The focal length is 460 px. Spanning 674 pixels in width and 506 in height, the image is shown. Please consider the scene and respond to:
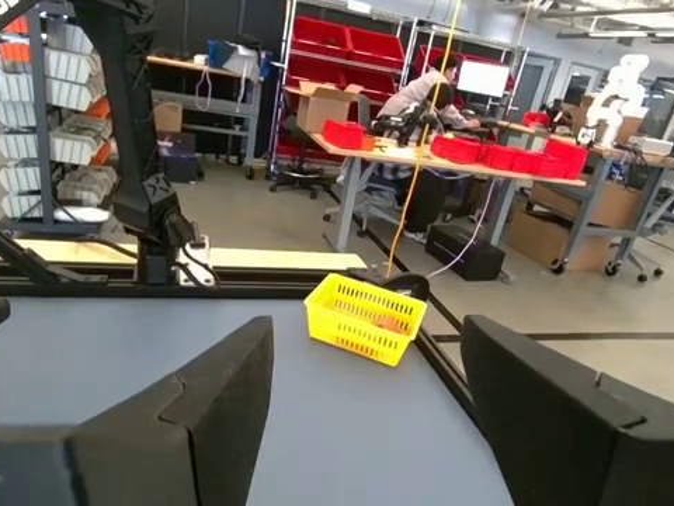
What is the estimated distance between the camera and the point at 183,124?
3893mm

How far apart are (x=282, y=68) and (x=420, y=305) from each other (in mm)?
3421

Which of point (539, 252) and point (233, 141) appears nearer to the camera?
point (539, 252)

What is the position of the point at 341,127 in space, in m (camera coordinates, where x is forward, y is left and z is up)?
(2.508, -0.025, 0.692)

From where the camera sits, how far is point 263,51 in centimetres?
369.5

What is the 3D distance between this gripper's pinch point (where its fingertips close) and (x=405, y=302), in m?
0.557

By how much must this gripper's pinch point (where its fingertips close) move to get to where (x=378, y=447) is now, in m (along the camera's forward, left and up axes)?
(0.346, -0.034, -0.176)

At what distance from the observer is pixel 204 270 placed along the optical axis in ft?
2.223

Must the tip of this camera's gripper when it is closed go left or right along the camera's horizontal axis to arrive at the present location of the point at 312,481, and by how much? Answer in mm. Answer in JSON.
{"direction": "left", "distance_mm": 29}

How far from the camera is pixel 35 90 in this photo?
6.940ft

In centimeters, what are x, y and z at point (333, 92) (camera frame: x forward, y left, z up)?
(272.6, 2.4, 96.3)

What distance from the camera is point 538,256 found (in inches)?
139.52

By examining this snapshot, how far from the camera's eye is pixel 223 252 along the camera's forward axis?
0.803 m

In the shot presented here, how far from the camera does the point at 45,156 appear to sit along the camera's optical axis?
2259 mm

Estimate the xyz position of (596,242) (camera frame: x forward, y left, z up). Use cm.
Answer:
(345.4, -194.2, 7.9)

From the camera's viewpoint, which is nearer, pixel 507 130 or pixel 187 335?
pixel 187 335

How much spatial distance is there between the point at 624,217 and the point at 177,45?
3728 millimetres

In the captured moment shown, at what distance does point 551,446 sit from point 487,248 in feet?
10.355

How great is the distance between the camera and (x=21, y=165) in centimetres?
227.4

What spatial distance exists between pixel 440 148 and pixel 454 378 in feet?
7.823

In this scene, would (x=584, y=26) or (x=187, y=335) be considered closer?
(x=187, y=335)

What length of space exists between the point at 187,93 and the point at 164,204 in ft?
11.729

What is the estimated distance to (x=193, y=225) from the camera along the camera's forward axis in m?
0.659

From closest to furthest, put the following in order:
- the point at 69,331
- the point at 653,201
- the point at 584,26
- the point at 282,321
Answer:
1. the point at 69,331
2. the point at 282,321
3. the point at 653,201
4. the point at 584,26

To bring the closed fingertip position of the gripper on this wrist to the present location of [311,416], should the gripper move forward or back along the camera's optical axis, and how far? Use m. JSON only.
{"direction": "forward", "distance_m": 0.370}

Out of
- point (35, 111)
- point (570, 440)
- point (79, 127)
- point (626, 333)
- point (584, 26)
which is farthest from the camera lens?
point (584, 26)

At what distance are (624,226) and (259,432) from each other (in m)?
3.992
